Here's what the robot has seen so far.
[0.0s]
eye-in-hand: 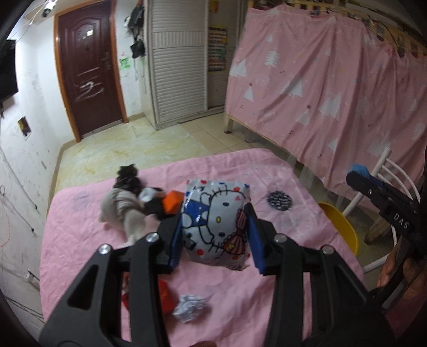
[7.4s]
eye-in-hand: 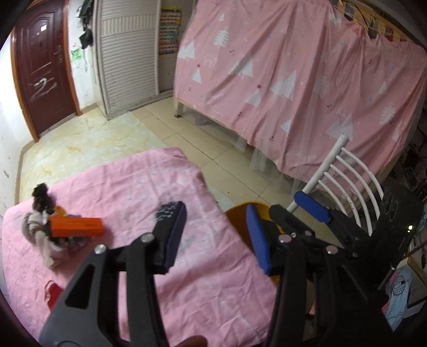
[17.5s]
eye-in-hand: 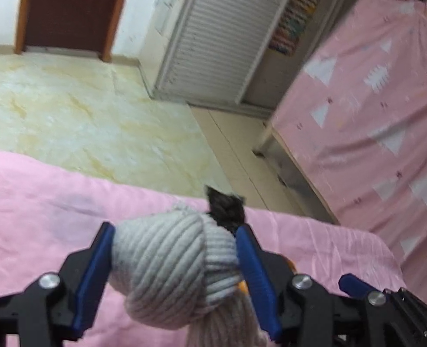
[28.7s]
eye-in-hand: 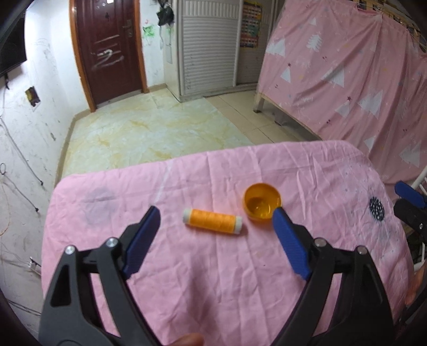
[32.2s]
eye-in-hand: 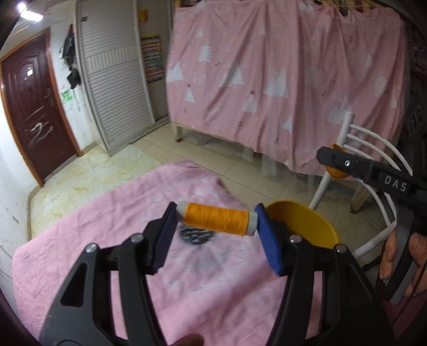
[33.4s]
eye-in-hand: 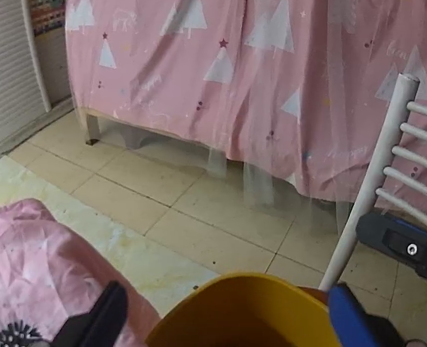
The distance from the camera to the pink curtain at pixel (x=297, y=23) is 0.91 m.
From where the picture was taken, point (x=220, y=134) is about 1.20 m away.
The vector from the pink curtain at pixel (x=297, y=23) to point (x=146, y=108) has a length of 0.75 m.
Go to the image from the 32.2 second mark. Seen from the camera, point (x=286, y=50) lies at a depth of 0.81 m.
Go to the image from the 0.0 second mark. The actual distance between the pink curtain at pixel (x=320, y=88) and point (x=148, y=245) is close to 1.37 m.
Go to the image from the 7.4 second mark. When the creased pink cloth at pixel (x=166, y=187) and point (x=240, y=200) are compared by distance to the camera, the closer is the creased pink cloth at pixel (x=166, y=187).
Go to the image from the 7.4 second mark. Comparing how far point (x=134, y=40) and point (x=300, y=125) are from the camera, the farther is point (x=134, y=40).
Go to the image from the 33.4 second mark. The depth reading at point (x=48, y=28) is 1.74 m.
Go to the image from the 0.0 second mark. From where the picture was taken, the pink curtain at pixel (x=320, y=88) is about 0.95 m away.
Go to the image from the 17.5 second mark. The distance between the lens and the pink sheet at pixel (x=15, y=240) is 0.16 m.
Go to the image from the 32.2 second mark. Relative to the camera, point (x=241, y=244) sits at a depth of 0.20 m.
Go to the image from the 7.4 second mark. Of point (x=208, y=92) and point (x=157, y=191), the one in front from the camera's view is point (x=157, y=191).
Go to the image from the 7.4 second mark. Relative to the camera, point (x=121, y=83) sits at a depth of 1.50 m.
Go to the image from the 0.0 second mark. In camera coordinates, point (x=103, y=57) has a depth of 1.42 m.
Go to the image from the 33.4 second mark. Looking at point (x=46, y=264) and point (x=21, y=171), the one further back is point (x=21, y=171).
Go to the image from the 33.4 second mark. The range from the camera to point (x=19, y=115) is 1.76 m.
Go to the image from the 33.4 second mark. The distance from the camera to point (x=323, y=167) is 1.05 m.
